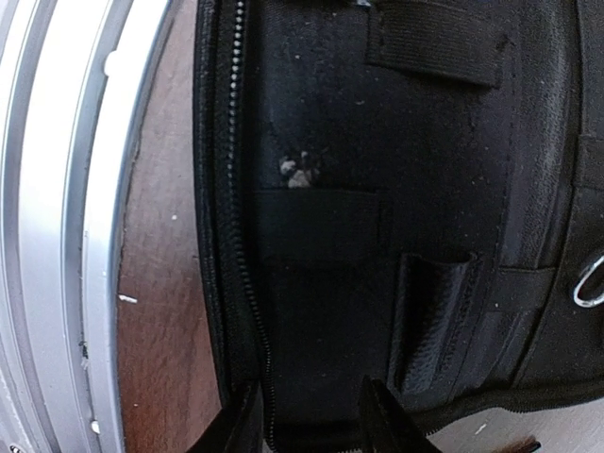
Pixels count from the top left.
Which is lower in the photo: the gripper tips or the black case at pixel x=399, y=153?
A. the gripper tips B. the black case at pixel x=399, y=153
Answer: A
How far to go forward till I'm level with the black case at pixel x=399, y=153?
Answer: 22 millimetres
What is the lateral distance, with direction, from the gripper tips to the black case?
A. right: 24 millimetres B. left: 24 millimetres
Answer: A
